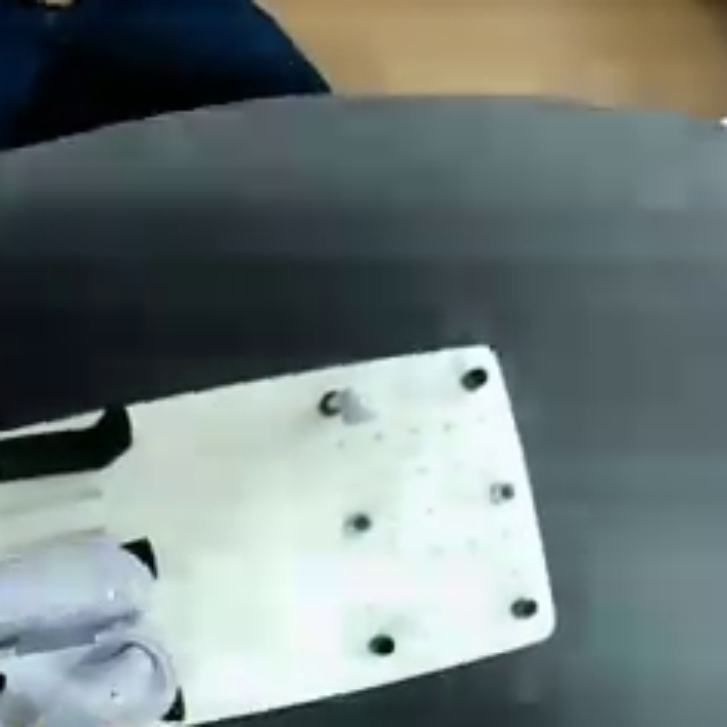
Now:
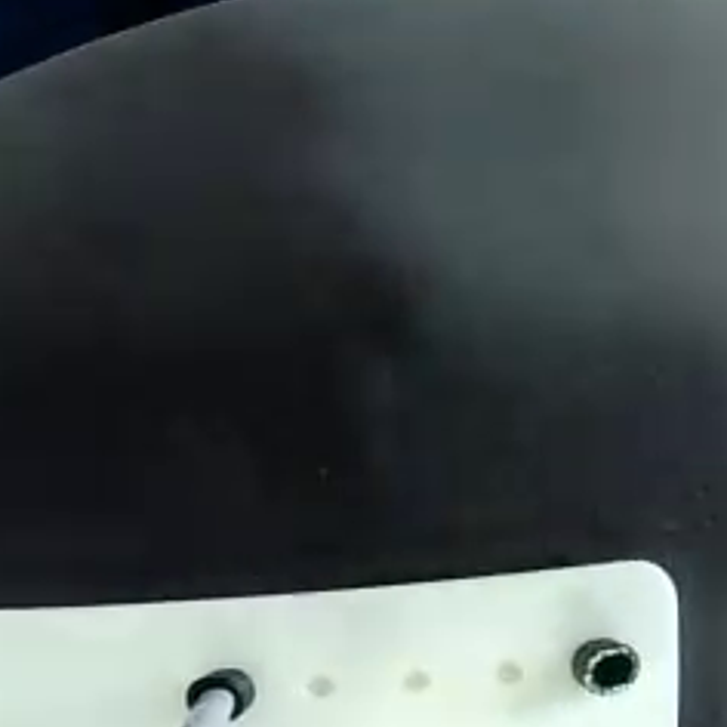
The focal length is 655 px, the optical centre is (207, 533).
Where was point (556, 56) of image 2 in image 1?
[426, 148]
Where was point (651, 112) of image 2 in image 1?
[470, 174]
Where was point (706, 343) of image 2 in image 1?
[495, 270]
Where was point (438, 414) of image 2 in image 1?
[391, 299]
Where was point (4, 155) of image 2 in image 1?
[148, 171]
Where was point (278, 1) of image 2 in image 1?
[293, 108]
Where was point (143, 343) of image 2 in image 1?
[258, 271]
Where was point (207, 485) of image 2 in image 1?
[300, 329]
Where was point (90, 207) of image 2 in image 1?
[214, 206]
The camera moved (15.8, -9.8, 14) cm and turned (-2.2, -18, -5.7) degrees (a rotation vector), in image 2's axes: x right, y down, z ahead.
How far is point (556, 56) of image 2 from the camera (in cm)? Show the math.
In image 1: (426, 148)
Lens distortion: too large to triangulate
Depth by eye: about 12.7 cm
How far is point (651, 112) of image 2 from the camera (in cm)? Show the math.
In image 1: (470, 174)
Lens distortion: too large to triangulate
Depth by eye: about 11.9 cm
